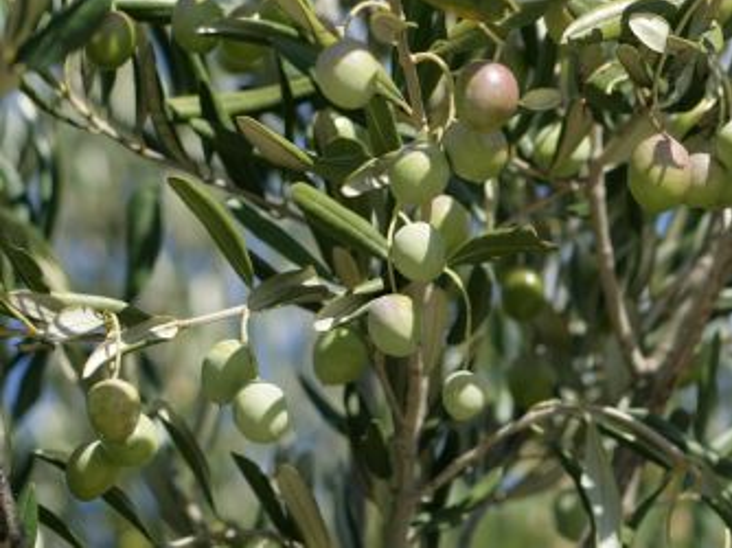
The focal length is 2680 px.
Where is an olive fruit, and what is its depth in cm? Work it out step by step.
Position in the image: (658, 174)
Edge pixels: (658, 211), (660, 132)
Apparent span = sqrt((660 - 658)^2 + (211 - 132)^2) = 79 px
Physical span ≈ 2.2 cm
Depth = focal length * physical span / apparent span = 2680 * 2.2 / 79 = 74.6 cm
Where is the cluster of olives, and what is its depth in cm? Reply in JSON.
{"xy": [706, 167], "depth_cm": 75.3}
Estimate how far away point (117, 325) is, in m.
0.739
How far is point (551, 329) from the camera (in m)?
0.980
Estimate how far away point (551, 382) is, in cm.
94.4
